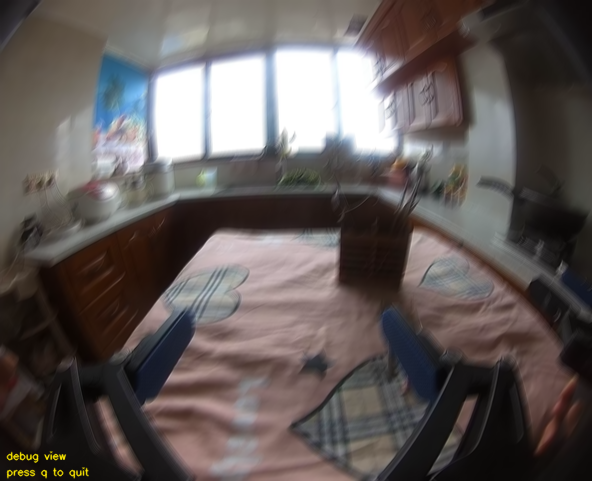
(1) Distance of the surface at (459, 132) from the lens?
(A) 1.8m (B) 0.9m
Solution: B
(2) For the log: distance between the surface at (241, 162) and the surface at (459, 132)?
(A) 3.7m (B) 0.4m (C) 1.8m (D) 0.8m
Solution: C
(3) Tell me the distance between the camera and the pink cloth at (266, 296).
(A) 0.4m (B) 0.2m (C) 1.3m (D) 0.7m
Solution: A
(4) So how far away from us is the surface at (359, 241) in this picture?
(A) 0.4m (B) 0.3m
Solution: A
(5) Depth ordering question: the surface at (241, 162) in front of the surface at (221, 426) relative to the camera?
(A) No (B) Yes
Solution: A
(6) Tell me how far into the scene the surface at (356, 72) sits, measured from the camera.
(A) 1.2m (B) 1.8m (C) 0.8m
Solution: B
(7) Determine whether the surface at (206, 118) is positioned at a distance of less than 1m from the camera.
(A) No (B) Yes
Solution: A
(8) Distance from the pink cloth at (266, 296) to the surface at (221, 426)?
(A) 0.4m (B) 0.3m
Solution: B
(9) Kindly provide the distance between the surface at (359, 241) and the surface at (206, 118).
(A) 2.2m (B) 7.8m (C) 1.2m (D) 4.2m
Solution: A
